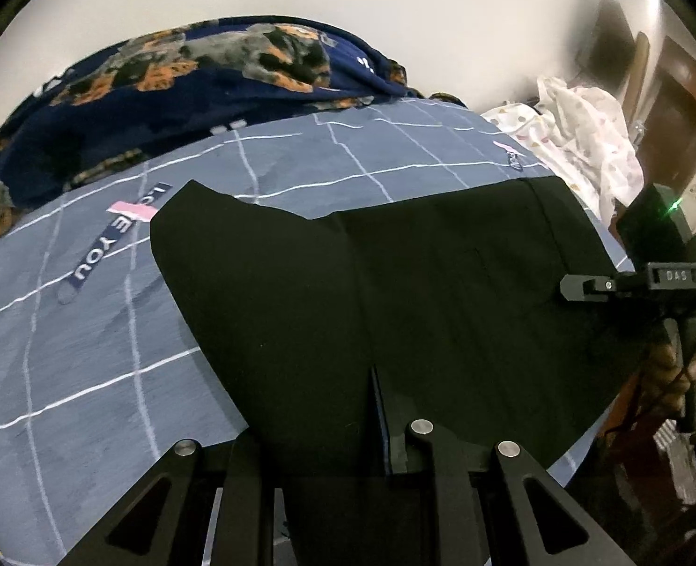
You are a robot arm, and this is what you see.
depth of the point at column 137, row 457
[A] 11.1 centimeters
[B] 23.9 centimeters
[A] 11.1 centimeters
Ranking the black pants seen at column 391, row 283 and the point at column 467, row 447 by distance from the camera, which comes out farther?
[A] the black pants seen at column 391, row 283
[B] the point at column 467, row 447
[A] the black pants seen at column 391, row 283
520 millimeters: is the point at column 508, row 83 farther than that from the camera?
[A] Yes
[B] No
[A] Yes
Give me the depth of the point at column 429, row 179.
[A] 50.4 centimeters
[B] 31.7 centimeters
[B] 31.7 centimeters
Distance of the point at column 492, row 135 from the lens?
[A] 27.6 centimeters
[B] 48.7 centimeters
[B] 48.7 centimeters
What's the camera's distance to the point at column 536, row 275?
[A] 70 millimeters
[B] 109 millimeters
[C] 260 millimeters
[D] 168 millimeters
[D] 168 millimeters
